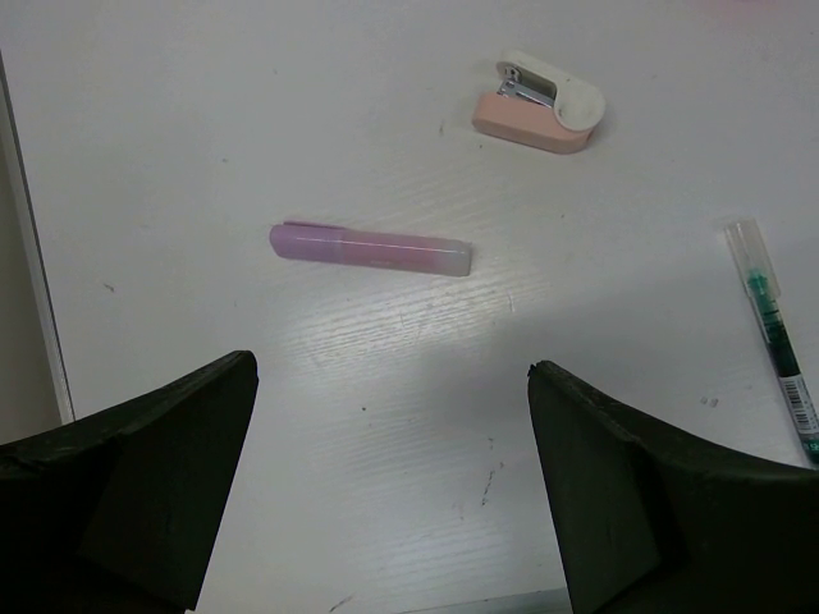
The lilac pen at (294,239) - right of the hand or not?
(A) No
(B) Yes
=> A
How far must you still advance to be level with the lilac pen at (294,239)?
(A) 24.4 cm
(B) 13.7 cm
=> B
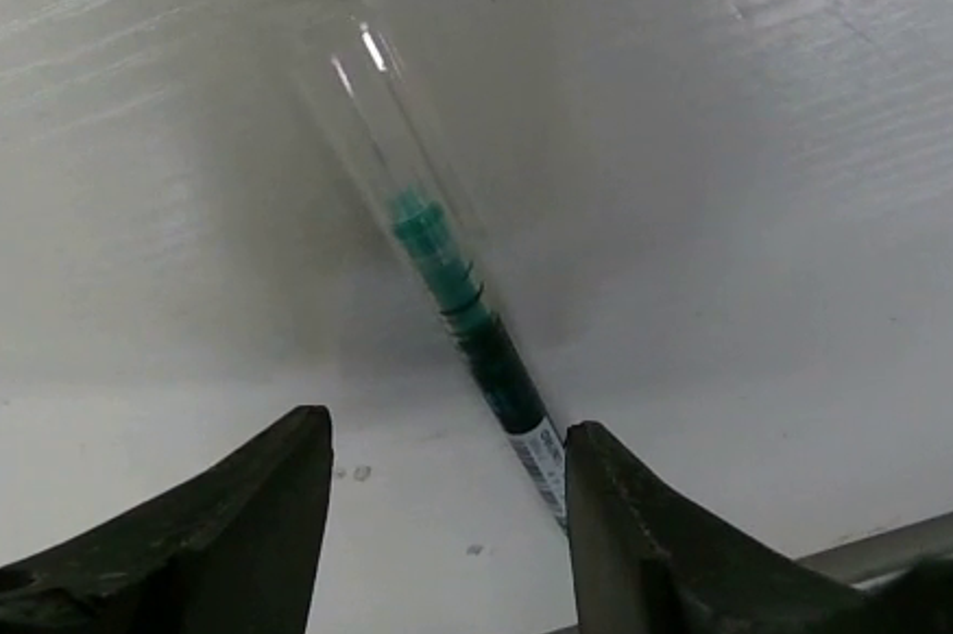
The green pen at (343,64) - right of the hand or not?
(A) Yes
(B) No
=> B
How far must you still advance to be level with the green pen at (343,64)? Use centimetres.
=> 2.6 cm.
